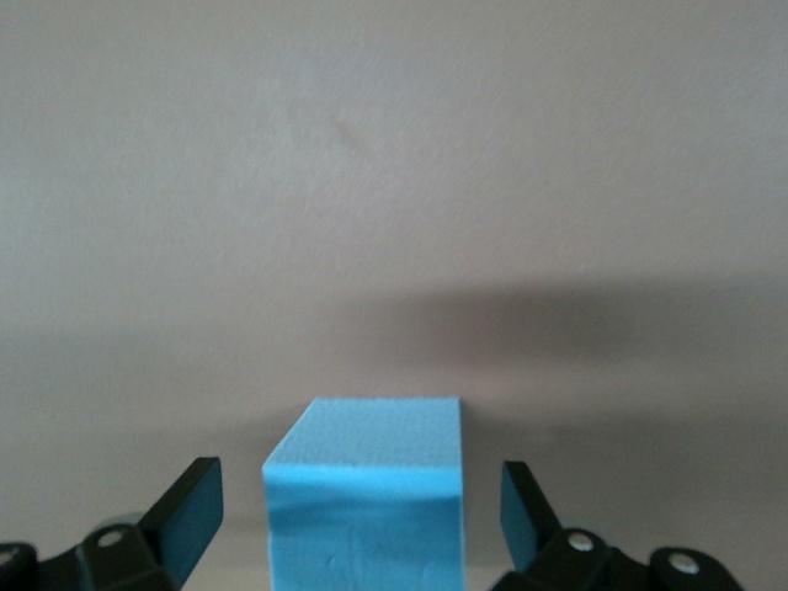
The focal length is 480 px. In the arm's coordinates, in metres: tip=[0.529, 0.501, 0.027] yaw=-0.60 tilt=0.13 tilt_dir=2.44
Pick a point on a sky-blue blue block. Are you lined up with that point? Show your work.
Sky-blue blue block: pixel (362, 479)
Where the gripper would land: (365, 470)
Error right in the image: about 0.005 m
Error up in the image: about 0.013 m
Image right, in the arm's axes = (cos(yaw), sin(yaw)) = (cos(-0.60), sin(-0.60)) = (0.825, -0.565)
Image up, in the arm's axes = (-sin(yaw), cos(yaw)) = (0.565, 0.825)
Move = error right * image right + error up * image up = 0.005 * (0.825, -0.565) + 0.013 * (0.565, 0.825) = (0.011, 0.008) m
Target = tip + move = (0.529, 0.501) + (0.011, 0.008) = (0.540, 0.509) m
Distance to move = sqrt(0.011^2 + 0.008^2) = 0.014 m
Lined up (within 0.02 m)? 0.014 < 0.02, so yes
